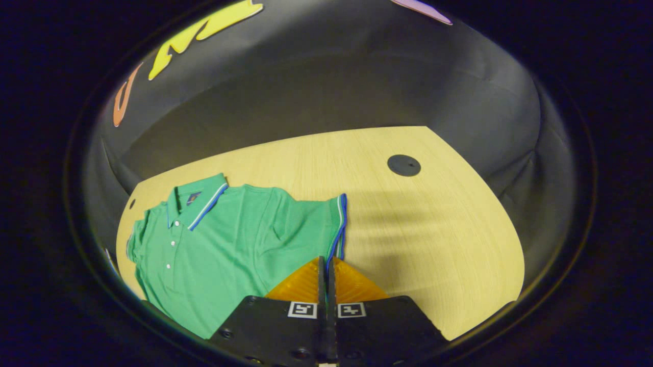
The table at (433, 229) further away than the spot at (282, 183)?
No.
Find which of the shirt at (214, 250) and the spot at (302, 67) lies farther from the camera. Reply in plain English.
The spot at (302, 67), it's more distant.
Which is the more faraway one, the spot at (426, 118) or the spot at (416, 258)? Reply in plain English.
The spot at (426, 118) is the farther one.
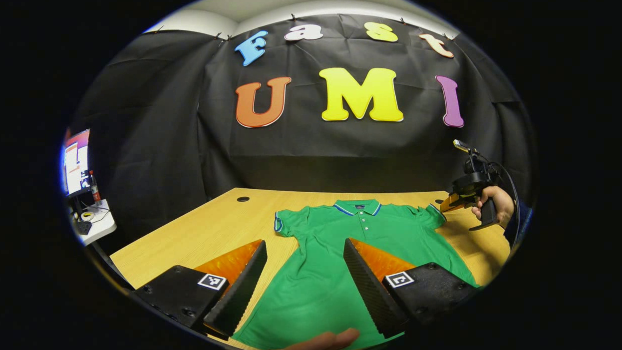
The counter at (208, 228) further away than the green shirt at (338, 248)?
Yes.
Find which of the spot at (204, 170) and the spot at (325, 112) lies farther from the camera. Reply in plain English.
The spot at (204, 170), it's more distant.
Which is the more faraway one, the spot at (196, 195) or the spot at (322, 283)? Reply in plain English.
The spot at (196, 195) is the farther one.
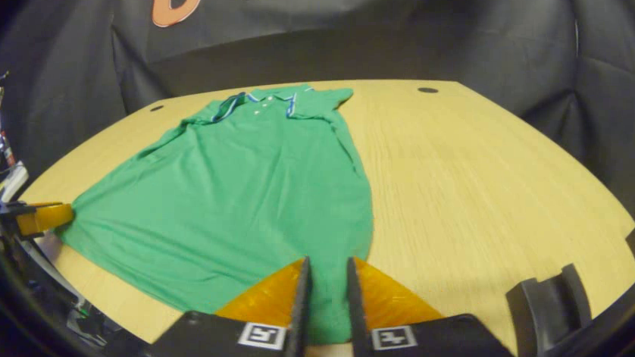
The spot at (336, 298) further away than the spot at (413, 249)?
No.
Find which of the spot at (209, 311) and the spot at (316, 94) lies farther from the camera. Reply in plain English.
The spot at (316, 94), it's more distant.
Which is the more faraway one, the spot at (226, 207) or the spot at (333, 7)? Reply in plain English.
The spot at (333, 7) is the farther one.
